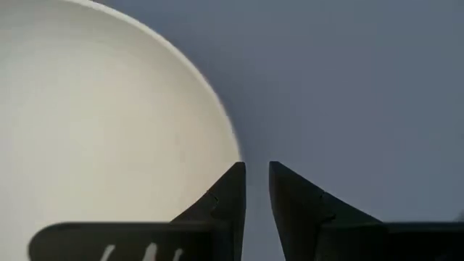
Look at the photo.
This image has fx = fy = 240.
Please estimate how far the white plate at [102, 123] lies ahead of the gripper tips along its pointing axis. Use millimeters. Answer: Estimated 38 millimeters.
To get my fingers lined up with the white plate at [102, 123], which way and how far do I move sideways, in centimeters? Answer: For the white plate at [102, 123]: 9.0 centimeters left.
